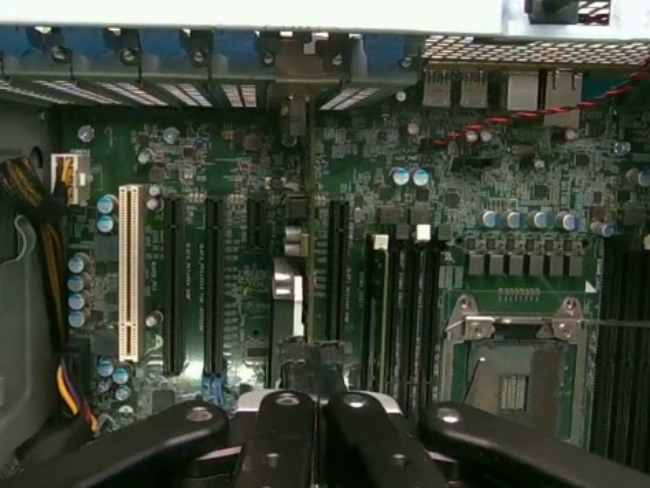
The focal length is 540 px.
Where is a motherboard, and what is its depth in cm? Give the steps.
Pixel: (417, 237)
Edge pixels: (69, 243), (605, 260)
Span in the image = √((605 − 69)² + (260 − 243)²) = 536 px
Real span ≈ 27.6 cm
Distance = focal length × real span ÷ span in the image = 540 × 27.6 ÷ 536 = 27.8 cm
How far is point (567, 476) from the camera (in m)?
0.082
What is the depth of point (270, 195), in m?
0.272
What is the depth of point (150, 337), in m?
0.274
